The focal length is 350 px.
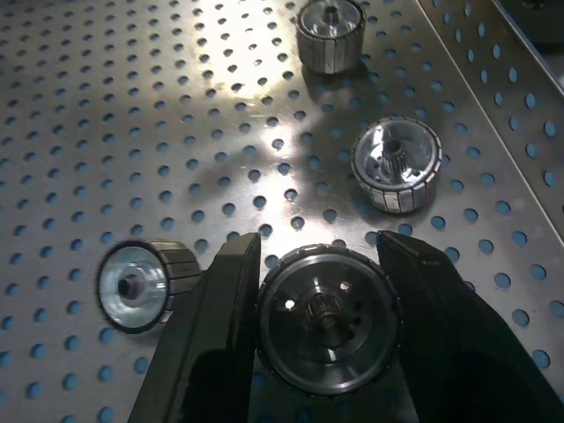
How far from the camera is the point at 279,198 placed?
0.163m

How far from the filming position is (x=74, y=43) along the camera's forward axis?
0.224 m

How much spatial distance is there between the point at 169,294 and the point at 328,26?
0.149 meters

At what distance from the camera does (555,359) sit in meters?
0.122

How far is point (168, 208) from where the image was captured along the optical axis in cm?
16.5

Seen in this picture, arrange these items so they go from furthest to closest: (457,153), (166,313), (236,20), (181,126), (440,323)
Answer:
(236,20), (181,126), (457,153), (166,313), (440,323)

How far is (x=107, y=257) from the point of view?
0.132m

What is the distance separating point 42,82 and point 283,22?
0.512ft

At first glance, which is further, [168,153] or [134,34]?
[134,34]

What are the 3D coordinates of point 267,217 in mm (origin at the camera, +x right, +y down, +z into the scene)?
(-7, 1, 159)

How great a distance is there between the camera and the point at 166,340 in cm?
6.5

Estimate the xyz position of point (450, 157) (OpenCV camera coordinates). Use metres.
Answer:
(0.079, -0.027, 0.161)

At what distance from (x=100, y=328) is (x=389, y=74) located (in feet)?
0.620

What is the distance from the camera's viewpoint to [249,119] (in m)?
0.184

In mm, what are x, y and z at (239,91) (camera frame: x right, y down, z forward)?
(-25, -70, 193)

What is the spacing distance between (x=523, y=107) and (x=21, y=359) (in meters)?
0.244

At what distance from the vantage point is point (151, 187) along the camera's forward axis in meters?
0.172

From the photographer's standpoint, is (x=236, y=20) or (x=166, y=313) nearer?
(x=166, y=313)

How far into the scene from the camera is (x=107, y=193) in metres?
0.173

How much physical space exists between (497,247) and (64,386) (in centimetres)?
18.6

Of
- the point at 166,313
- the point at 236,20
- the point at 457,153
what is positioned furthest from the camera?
the point at 236,20

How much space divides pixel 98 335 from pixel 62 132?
120 mm

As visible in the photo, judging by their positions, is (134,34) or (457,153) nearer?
(457,153)
